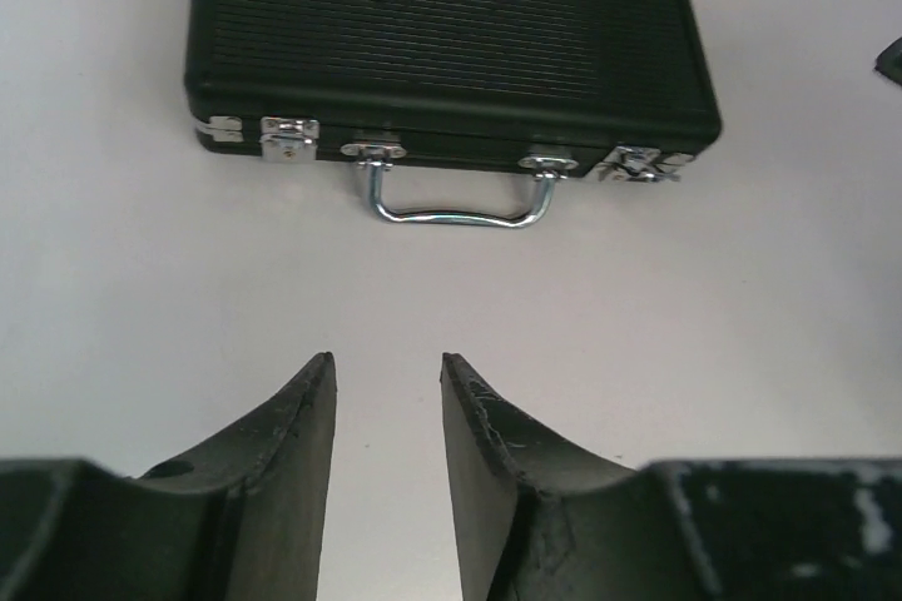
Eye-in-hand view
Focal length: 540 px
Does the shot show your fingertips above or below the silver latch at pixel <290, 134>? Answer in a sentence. In the shot, the fingertips are below the silver latch at pixel <290, 134>.
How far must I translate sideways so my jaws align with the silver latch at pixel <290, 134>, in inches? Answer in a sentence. The lateral offset of the silver latch at pixel <290, 134> from the gripper fingertips is 2.1 in left.
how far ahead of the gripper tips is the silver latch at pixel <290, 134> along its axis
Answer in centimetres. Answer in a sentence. In the gripper's forward direction, the gap from the tips to the silver latch at pixel <290, 134> measures 17.0 cm.
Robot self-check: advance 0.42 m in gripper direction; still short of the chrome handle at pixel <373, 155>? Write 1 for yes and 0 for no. 0
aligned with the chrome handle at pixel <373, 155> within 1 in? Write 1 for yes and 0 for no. 0
